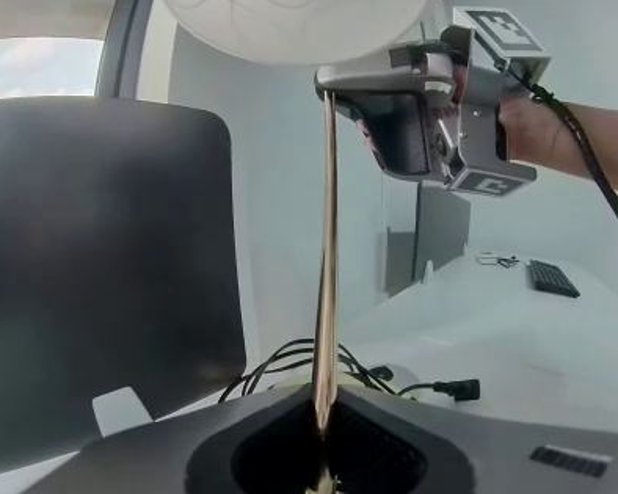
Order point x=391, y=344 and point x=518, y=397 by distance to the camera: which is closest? point x=518, y=397
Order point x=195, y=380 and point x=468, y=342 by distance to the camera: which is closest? point x=195, y=380
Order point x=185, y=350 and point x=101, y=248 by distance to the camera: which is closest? point x=101, y=248
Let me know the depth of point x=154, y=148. approximately 139 mm
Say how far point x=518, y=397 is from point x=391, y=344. approximately 162 mm
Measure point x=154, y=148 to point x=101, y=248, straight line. approximately 73 mm
